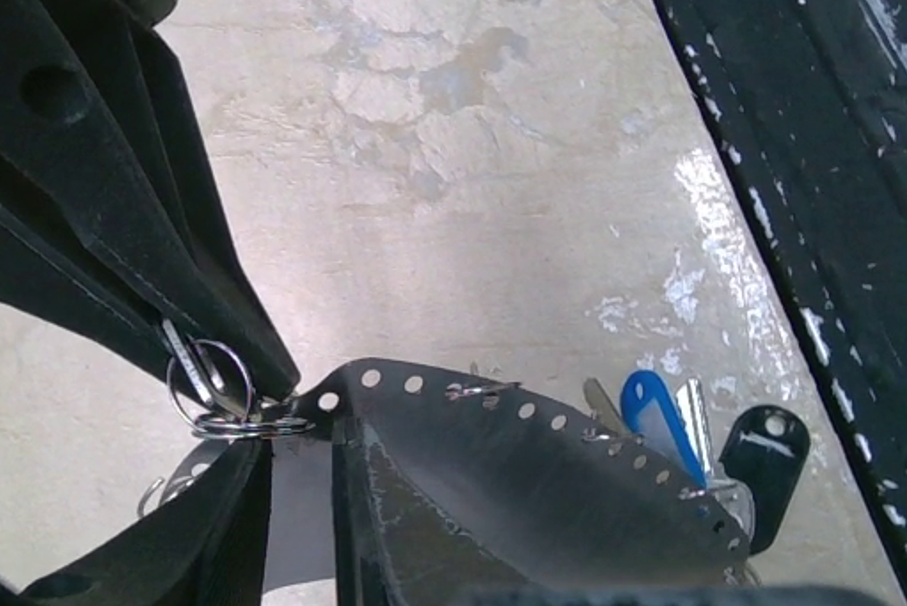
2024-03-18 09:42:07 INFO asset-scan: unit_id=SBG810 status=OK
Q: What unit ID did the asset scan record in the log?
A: The log recorded the unit ID SBG810.
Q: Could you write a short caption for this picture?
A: A black gripper holds a dark, hole-punched strip hung with keys and tags above a worn, pale surface.
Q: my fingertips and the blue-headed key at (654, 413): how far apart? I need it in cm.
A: Roughly 14.2 centimeters
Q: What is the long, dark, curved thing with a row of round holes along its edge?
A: It's a dark, flexible strip with holes punched along its edge, and metal rings and clips are attached to it.
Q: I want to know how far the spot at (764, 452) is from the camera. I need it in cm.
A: Roughly 23.6 centimeters
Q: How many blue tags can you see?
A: Just one.
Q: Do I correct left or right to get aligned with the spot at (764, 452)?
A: Right
